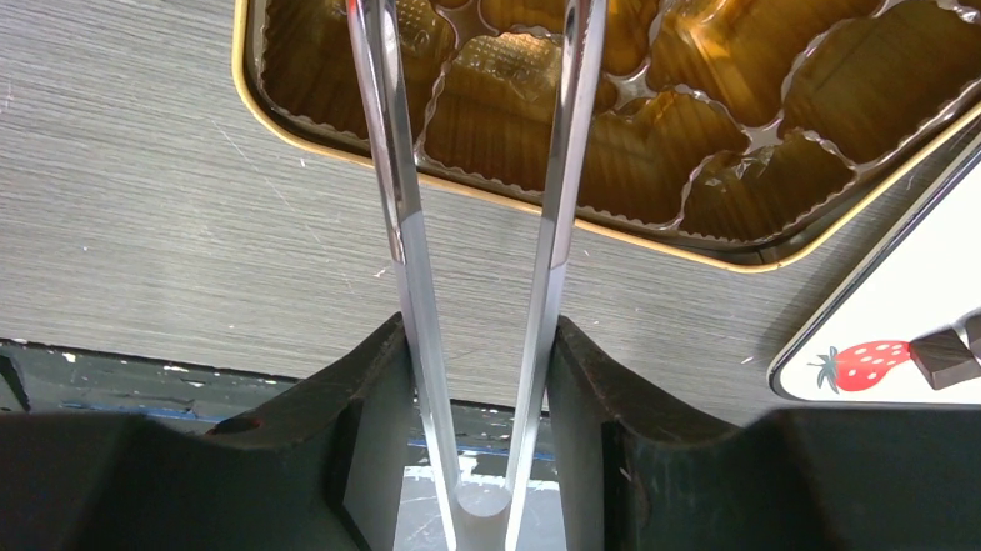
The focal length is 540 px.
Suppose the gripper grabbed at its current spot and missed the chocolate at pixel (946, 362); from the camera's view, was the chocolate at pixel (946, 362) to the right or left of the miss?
right
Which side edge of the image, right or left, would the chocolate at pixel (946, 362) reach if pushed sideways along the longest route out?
left
